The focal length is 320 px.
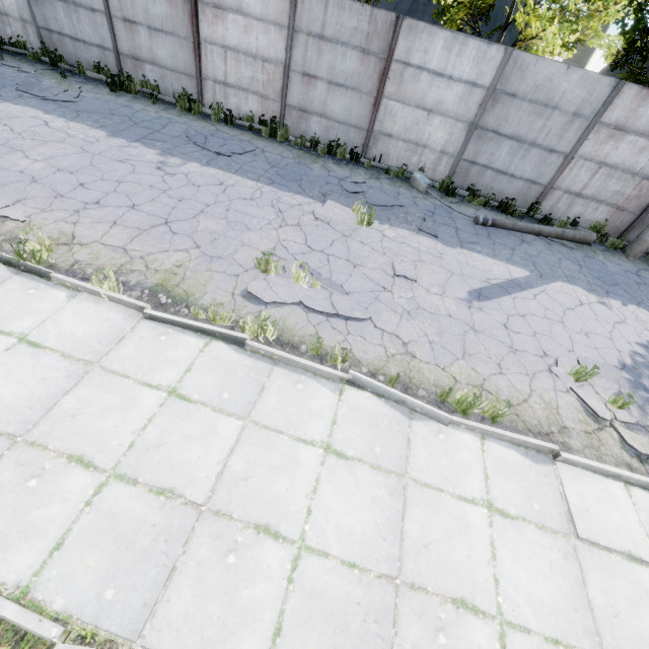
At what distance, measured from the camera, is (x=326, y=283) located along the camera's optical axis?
6043 mm

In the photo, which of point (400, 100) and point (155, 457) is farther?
point (400, 100)

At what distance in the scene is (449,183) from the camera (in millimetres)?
10570

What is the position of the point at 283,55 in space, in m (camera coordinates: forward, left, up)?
(9.99, 1.26, 8.29)

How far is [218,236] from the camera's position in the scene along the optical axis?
21.0 feet

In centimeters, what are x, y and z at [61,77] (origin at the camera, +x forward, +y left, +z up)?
(1084, 879, 825)

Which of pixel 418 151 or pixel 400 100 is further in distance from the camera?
pixel 418 151

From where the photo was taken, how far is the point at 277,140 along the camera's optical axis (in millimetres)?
10930

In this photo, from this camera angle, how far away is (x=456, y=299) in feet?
21.6

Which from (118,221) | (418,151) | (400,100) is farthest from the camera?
(418,151)

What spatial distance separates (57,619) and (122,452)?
1.28m

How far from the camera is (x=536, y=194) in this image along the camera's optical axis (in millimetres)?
10680

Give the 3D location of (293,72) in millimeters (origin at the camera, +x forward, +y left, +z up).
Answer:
(10219, 974, 7935)

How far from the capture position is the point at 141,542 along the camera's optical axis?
2.91m

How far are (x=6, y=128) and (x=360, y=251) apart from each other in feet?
29.1

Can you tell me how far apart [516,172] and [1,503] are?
13452 mm

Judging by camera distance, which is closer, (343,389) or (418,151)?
(343,389)

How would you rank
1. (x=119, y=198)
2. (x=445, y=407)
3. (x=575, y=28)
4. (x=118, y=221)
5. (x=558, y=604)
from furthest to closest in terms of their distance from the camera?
1. (x=575, y=28)
2. (x=119, y=198)
3. (x=118, y=221)
4. (x=445, y=407)
5. (x=558, y=604)

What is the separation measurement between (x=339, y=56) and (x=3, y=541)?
1242 centimetres

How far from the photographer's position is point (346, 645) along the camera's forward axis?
8.93 ft

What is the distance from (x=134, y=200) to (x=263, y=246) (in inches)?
113

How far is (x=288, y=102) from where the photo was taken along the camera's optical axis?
1080 cm

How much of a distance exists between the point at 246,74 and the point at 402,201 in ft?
22.0
